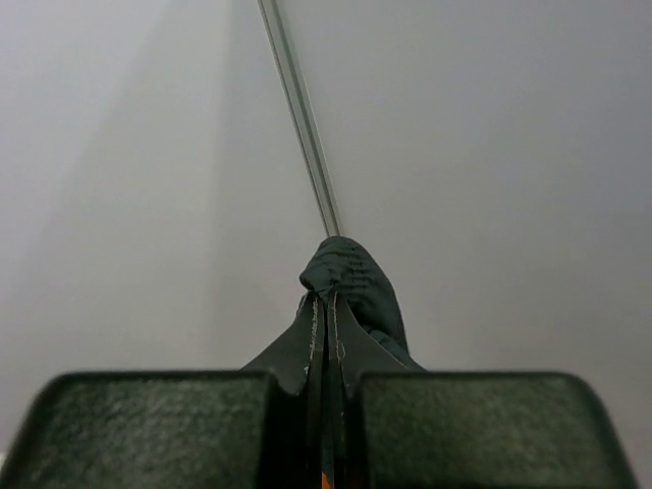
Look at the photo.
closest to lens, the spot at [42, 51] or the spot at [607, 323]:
the spot at [607, 323]
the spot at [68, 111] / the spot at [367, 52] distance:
419 millimetres
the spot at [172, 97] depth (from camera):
605 millimetres
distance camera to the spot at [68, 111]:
546 millimetres
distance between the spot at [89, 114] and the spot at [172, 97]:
118 millimetres
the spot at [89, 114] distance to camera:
559 millimetres
